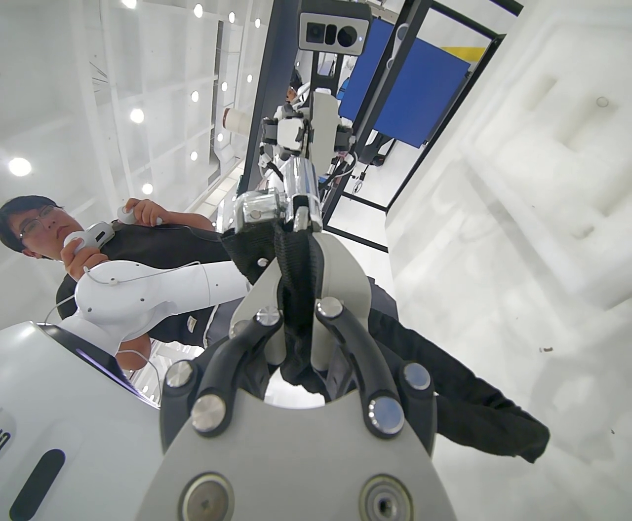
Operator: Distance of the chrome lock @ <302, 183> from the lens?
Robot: 12.2 cm
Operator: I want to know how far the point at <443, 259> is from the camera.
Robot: 39.1 cm
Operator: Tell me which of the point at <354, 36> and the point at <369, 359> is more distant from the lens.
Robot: the point at <354, 36>
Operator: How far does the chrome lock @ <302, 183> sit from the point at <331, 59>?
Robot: 21.0 cm
